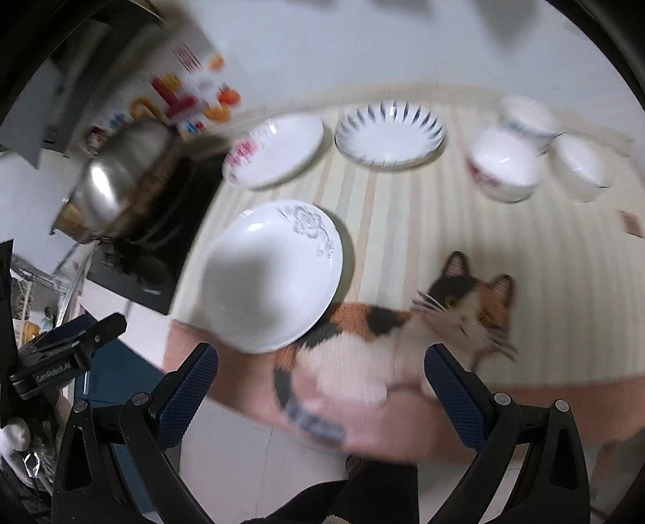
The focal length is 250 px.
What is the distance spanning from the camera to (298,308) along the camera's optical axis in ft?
0.953

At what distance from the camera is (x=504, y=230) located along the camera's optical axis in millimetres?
246

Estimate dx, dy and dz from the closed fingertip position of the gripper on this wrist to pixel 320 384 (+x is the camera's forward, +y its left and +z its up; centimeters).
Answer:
(11.9, 0.3, -8.1)

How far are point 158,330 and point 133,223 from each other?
0.196 metres

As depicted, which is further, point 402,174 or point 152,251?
point 152,251

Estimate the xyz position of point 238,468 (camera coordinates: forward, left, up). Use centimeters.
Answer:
(90.7, 42.1, -97.5)

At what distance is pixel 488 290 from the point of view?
230 mm

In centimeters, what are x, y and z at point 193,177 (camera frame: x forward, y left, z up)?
(44.4, 27.0, 20.4)

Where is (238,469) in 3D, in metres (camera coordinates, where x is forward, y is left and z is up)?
(0.905, 0.419, -0.975)

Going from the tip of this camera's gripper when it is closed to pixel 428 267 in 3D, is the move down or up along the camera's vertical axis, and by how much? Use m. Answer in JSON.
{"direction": "up", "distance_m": 0.045}

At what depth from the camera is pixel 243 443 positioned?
0.952m

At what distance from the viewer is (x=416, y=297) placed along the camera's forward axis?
0.844ft

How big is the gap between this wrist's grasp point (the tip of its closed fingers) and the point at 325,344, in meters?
0.142

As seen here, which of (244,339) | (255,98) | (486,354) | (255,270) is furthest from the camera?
(255,98)

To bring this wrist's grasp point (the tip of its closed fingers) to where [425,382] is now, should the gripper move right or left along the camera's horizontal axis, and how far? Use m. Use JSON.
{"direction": "right", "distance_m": 0.102}

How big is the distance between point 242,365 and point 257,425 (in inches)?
36.33

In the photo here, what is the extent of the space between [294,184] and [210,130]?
362mm

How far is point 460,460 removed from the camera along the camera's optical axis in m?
0.169

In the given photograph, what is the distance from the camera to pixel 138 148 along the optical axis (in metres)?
0.303

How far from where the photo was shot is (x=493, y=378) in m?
0.194

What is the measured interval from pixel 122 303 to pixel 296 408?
1.538 feet

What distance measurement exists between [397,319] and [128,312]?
0.515 metres

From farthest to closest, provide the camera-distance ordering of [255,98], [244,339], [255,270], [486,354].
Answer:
[255,98], [255,270], [244,339], [486,354]

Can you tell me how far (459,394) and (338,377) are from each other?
0.184 meters

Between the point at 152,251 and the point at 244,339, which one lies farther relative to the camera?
the point at 152,251

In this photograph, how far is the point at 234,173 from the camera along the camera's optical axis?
445 millimetres

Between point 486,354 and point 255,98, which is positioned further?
point 255,98
